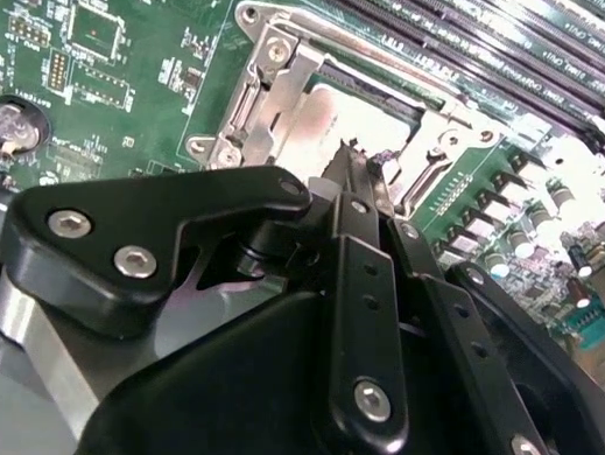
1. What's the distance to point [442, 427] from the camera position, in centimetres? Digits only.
7
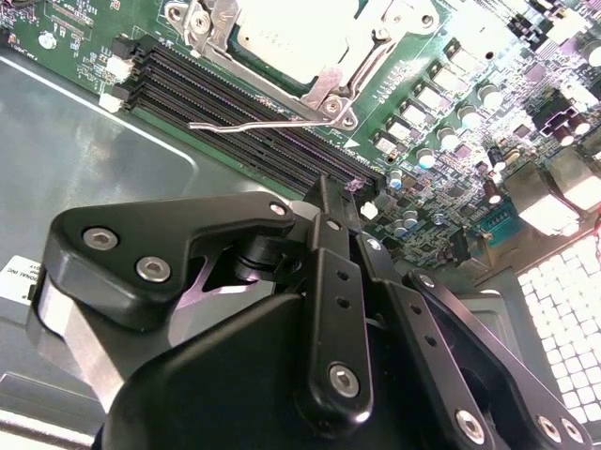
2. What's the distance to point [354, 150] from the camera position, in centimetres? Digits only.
20
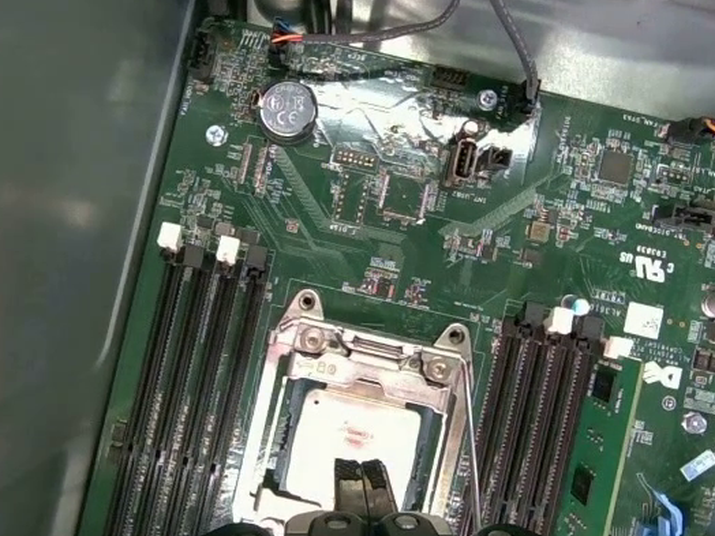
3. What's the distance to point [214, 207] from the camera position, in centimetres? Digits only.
20
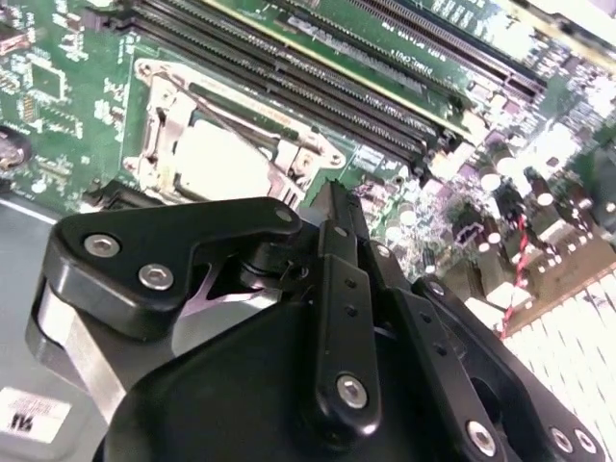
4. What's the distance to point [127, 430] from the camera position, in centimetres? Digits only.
5
